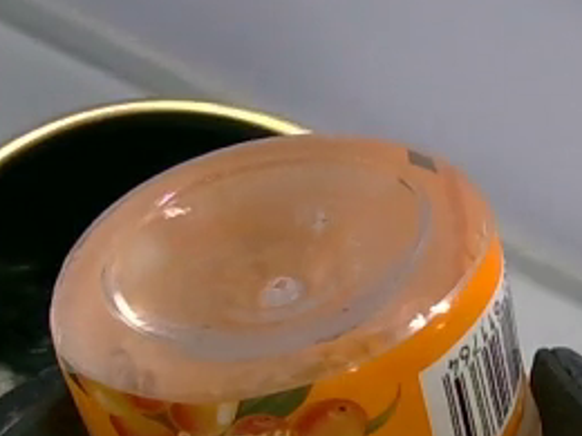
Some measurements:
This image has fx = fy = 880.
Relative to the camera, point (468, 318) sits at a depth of 4 in.
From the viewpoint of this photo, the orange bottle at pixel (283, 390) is 4 in away.
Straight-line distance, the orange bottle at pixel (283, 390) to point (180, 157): 10 in.
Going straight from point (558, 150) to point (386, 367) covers 22 in.
